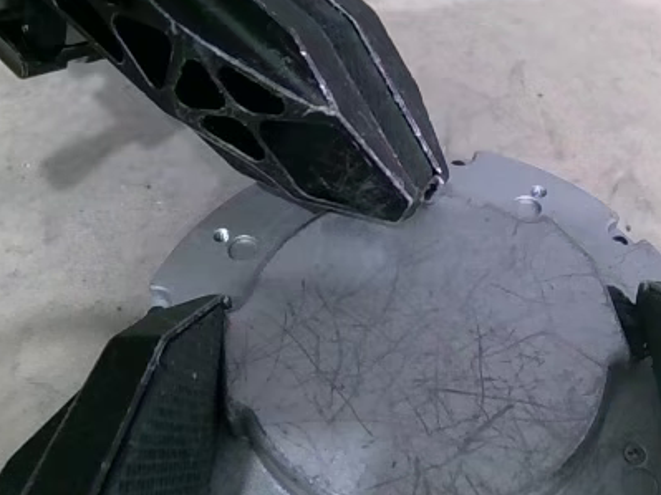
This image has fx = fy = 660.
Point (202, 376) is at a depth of 89 millimeters.
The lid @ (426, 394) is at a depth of 89 millimeters.
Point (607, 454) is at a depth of 86 millimeters.
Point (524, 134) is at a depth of 169 millimeters.
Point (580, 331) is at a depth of 93 millimeters.
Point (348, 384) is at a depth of 91 millimeters.
